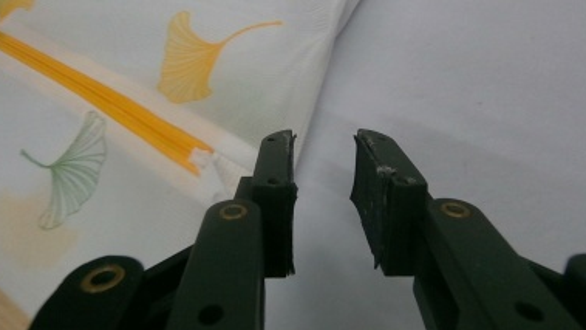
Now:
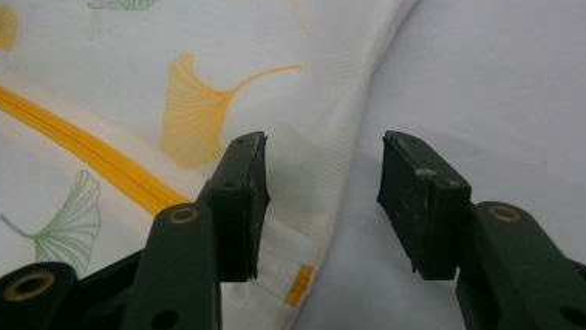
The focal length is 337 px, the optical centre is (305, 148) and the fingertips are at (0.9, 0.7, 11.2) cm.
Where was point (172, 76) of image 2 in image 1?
[171, 31]
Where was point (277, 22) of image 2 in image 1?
out of view
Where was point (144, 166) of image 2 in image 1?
[143, 105]
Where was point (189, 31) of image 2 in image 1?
out of view
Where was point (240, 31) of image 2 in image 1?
out of view
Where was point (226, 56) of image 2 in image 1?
[217, 14]
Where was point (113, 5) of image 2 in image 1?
out of view
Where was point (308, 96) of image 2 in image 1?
[284, 48]
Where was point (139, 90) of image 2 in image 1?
[142, 43]
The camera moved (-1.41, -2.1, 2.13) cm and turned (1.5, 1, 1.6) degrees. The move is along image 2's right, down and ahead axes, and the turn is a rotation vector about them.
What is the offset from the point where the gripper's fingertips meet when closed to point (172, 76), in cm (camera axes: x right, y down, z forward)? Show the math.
Same point in image 1: (171, 31)
Lens distortion: small
With the camera's turn undone = (171, 31) rotated by (-1.5, -1, -1.6) degrees = (162, 44)
Parallax in y = 44 - 76 = -32 px
Pixels from centre = 44 - 148 = -104 px
Depth = (focal length * move down - pixels from centre * move ahead) / parallax = (337 * (-2.1) - (-104) * 2.13) / (-32) = (-707.7 - (-221.52)) / (-32) = -486.18 / (-32) = 15.2 cm
Right of the camera = (x - centre x) * depth / focal length = (172 - 305) * 15.2 / 337 = -6.0 cm
Down from the camera = (y - centre y) * depth / focal length = (76 - 148) * 15.2 / 337 = -3.2 cm
Offset = (right, down, depth) - fingertips = (-6.0, -3.2, 15.2) - (0.9, 0.7, 11.2) = (-6.9, -3.9, 4.0) cm
Between the fingers? no
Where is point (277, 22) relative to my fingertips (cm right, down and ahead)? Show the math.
Same point in image 1: out of view, so can't triangulate
Depth: about 14.7 cm
Right of the camera = (x - centre x) * depth / focal length = (277 - 305) * 14.7 / 337 = -1.2 cm
Down from the camera = (y - centre y) * depth / focal length = (22 - 148) * 14.7 / 337 = -5.5 cm
Offset = (right, down, depth) - fingertips = (-1.2, -5.5, 14.7) - (0.9, 0.7, 11.2) = (-2.1, -6.2, 3.5) cm
Between the fingers? no
